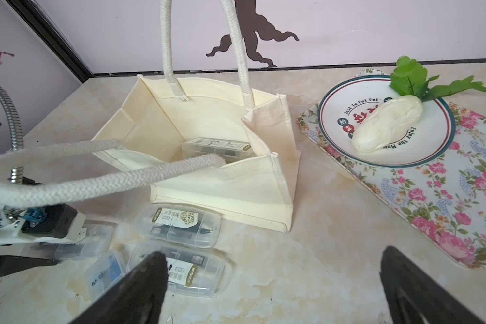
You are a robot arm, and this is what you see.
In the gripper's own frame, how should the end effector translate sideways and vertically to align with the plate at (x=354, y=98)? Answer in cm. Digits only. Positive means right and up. (14.9, -3.4)
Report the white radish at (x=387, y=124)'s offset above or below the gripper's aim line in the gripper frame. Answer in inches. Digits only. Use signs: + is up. -1.4
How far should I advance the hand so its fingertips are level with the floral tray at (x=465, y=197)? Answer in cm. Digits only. 16.0
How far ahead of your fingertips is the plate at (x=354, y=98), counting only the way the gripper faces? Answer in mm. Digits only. 340
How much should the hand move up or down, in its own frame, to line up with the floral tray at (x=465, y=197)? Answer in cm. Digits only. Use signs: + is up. -10.2
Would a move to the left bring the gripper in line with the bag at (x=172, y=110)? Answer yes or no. yes
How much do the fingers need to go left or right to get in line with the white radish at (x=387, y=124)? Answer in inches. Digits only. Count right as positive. 6.3
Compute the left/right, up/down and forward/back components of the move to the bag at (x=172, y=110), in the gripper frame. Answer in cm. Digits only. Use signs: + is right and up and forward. (-16.2, -3.0, 26.1)
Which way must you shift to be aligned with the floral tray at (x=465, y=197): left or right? right
